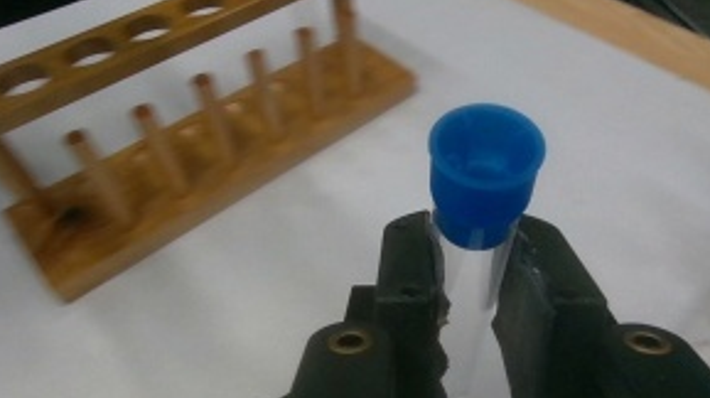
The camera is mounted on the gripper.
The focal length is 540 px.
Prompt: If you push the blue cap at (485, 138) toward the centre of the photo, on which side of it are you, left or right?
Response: right

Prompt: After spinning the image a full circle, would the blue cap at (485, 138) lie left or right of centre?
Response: right

